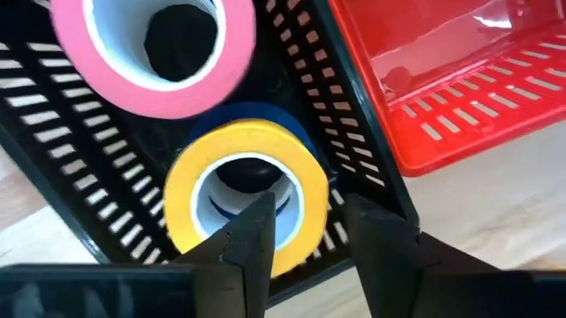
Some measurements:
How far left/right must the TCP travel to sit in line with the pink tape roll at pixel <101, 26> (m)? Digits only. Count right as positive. -0.070
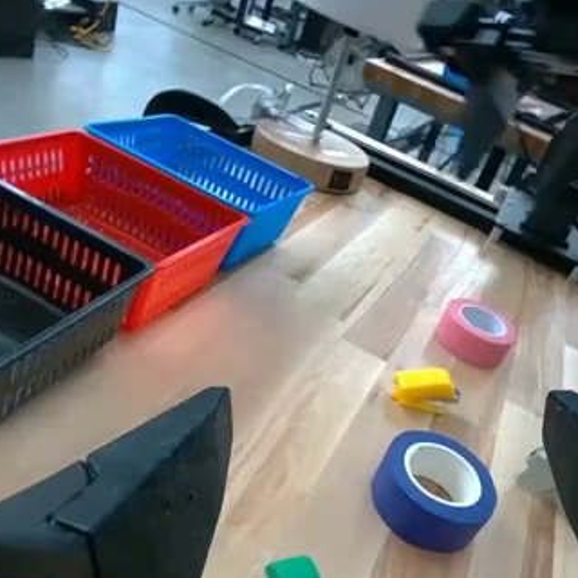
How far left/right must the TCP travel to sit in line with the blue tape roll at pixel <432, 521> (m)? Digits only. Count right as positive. +0.035
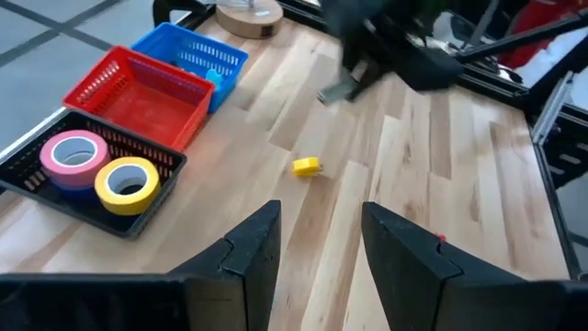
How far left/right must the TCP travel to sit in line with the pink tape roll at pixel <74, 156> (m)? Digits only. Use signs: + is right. -0.258
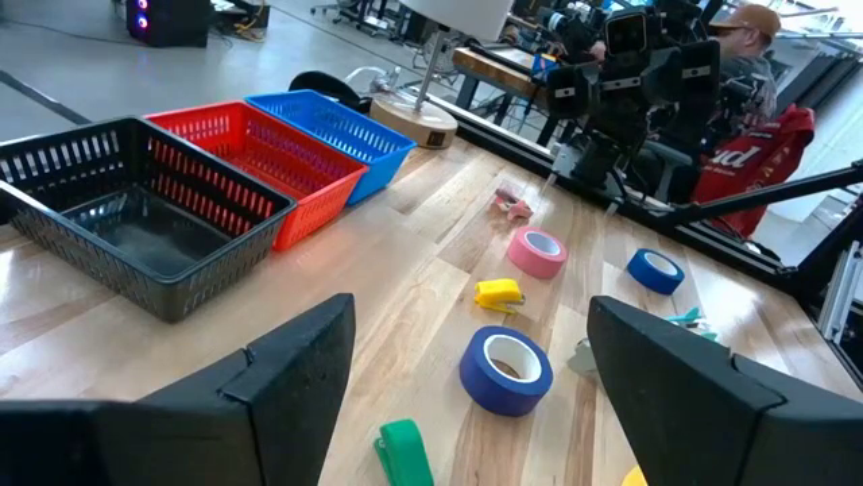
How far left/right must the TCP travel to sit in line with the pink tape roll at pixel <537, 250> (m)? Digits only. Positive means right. +0.096
